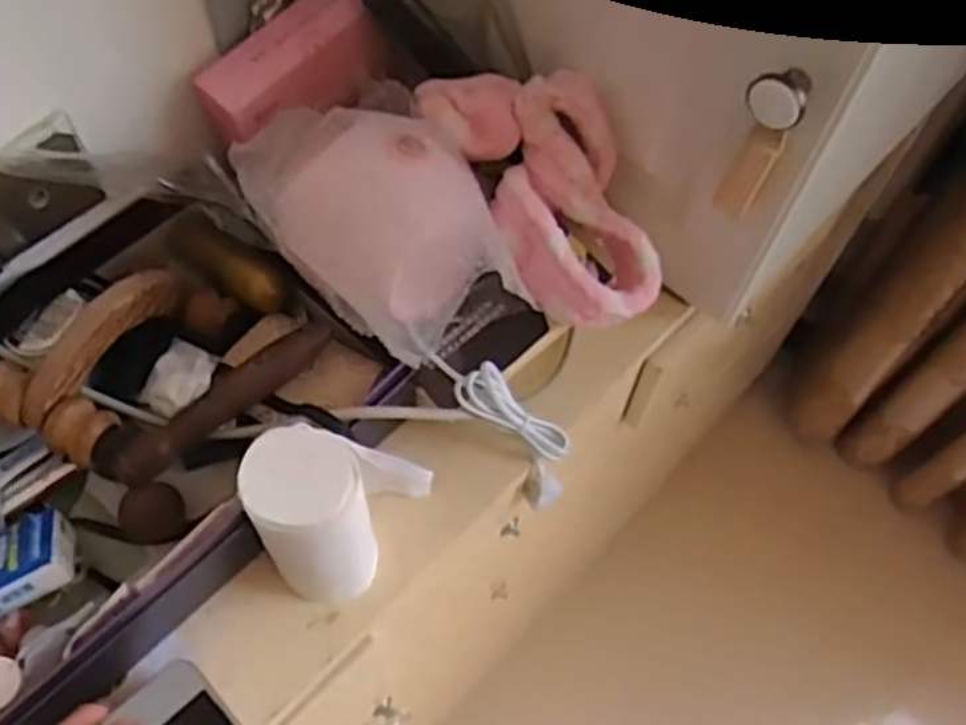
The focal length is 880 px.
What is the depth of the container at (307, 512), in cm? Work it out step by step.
Edges: (276, 428), (349, 600)
Actual span ~ 11.0 cm
Span in pixels = sqrt((349 - 276)**2 + (600 - 428)**2) = 187 px
Distance from the camera = focal length * actual span / span in pixels = 880 * 11.0 / 187 = 51.8 cm
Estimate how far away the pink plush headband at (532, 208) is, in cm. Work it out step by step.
Edges: (487, 73), (640, 314)
Actual span ~ 18.9 cm
Span in pixels = sqrt((640 - 487)**2 + (314 - 73)**2) = 285 px
Distance from the camera = focal length * actual span / span in pixels = 880 * 18.9 / 285 = 58.4 cm
